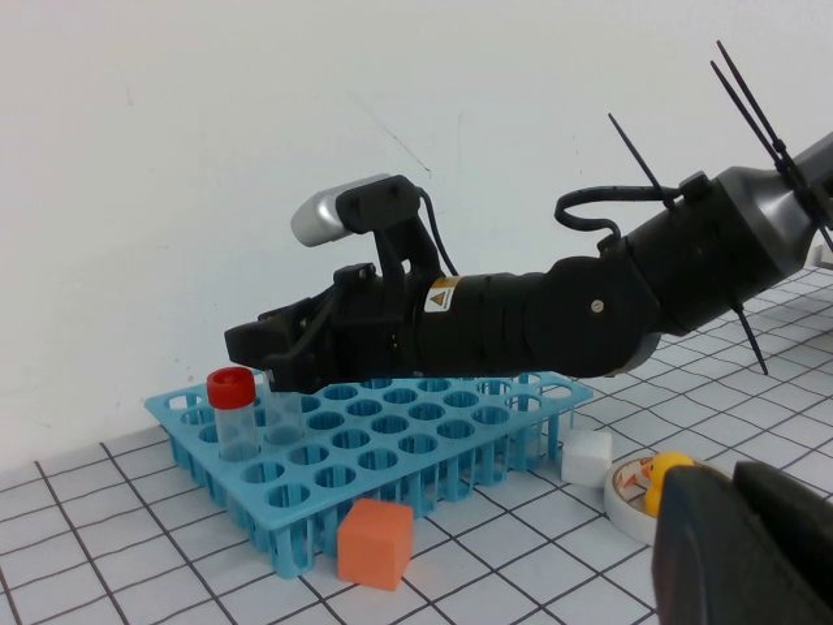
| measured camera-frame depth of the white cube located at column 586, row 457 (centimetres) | 58.6 |
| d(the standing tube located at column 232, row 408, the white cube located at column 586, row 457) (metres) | 0.260 |
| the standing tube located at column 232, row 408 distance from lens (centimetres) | 49.7 |
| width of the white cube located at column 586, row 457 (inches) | 1.4 |
